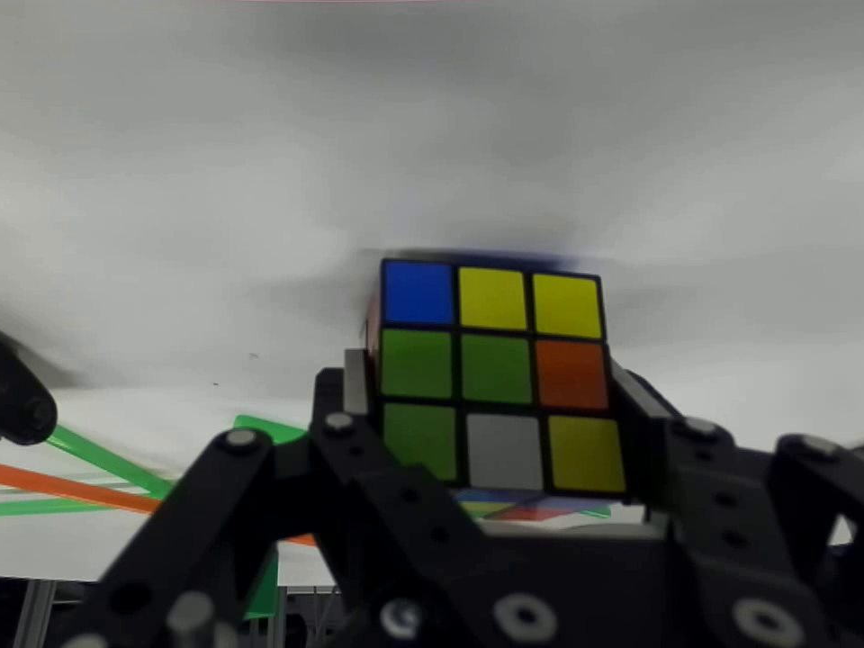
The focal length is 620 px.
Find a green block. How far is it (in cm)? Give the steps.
Pixel: (416, 349)
Endpoints: (382, 364), (451, 364)
Apparent span = 451 - 382 = 69 px
Actual span ~ 1.7 cm
Depth = focal length * actual span / apparent span = 620 * 1.7 / 69 = 15.3 cm
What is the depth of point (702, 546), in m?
0.083
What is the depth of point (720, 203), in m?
0.139
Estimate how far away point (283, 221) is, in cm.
14.4
